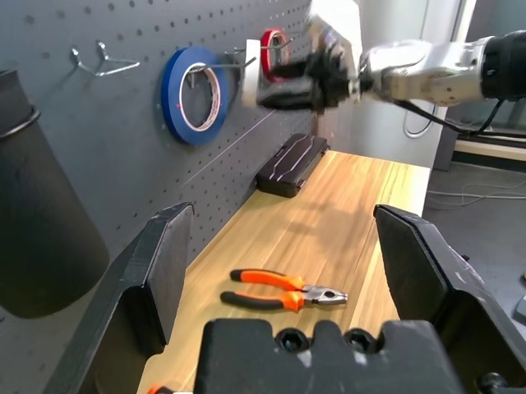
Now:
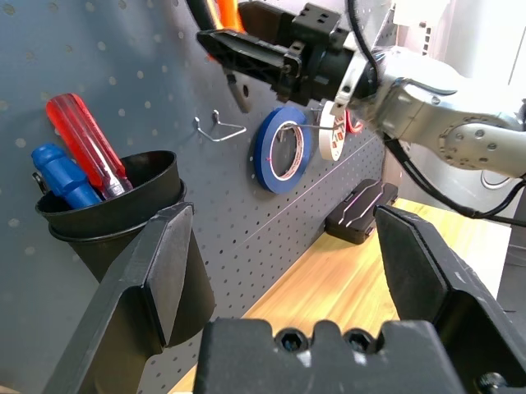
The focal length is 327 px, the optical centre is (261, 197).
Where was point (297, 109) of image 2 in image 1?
[207, 50]
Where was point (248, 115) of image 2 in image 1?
[147, 53]
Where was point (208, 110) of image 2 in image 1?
[91, 43]
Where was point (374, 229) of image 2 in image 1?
[305, 181]
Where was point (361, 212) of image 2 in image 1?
[291, 165]
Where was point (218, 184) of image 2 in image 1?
[118, 134]
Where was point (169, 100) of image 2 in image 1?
[28, 23]
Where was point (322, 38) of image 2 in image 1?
out of view
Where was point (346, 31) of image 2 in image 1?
out of view
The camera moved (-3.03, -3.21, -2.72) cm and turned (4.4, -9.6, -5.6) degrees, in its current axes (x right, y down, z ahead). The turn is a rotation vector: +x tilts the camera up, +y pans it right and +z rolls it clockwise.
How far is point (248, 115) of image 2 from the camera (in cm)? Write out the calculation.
In image 1: (147, 53)
Lens distortion: small
With the camera's turn undone = (147, 53) rotated by (-4.4, 9.6, 5.6) degrees = (220, 80)
Shift in y = 80 - 115 = -35 px
Pixels from centre = 80 - 197 = -117 px
Depth = (focal length * move down - pixels from centre * move ahead) / shift = (327 * (-3.21) - (-117) * (-2.72)) / (-35) = (-1049.67 - 318.24) / (-35) = -1367.91 / (-35) = 39.1 cm
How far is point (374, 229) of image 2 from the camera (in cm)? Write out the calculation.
In image 1: (305, 181)
Lens distortion: small
With the camera's turn undone = (305, 181) rotated by (-4.4, 9.6, 5.6) degrees = (363, 213)
Shift in y = 213 - 229 = -16 px
Pixels from centre = 213 - 197 = 16 px
Depth = (focal length * move down - pixels from centre * move ahead) / shift = (327 * (-3.21) - 16 * (-2.72)) / (-16) = (-1049.67 - (-43.52)) / (-16) = -1006.15 / (-16) = 62.9 cm
